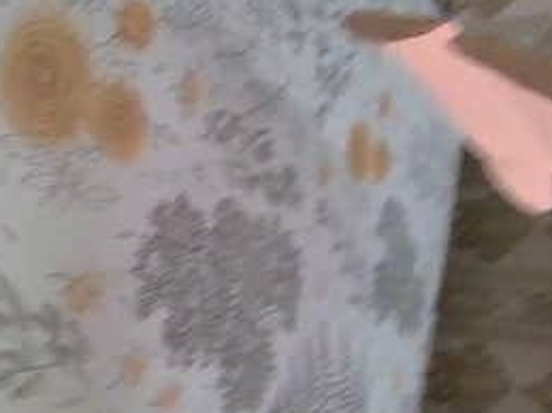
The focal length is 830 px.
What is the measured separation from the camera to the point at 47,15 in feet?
0.906

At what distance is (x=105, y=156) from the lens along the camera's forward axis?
306 millimetres

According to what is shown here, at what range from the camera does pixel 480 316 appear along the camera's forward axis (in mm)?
732

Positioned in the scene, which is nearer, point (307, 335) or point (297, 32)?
point (297, 32)

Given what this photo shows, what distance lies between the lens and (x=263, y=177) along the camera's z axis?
41.7 cm

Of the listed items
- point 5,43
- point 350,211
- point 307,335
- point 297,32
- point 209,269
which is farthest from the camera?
point 350,211

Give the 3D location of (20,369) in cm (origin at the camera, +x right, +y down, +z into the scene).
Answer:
(-8.6, 5.5, 27.0)

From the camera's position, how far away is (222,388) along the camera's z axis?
39.1cm

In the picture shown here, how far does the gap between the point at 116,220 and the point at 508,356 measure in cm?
48.5

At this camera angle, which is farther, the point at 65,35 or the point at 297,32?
the point at 297,32

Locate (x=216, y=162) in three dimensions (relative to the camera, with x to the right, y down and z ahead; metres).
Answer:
(-0.027, -0.020, 0.376)

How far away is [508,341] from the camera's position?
2.341 ft

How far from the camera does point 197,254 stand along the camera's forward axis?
366 mm

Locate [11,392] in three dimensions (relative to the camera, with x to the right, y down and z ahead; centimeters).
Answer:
(-8.7, 6.2, 26.6)

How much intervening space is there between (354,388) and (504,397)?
209 mm

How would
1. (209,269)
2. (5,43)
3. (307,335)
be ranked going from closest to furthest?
1. (5,43)
2. (209,269)
3. (307,335)

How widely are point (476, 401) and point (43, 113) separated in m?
0.530

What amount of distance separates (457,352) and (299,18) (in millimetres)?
388

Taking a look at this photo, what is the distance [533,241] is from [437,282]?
3.98 inches

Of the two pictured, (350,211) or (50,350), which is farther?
(350,211)

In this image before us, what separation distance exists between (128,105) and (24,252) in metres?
0.077

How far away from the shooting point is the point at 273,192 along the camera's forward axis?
1.403ft

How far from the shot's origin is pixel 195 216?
363 millimetres
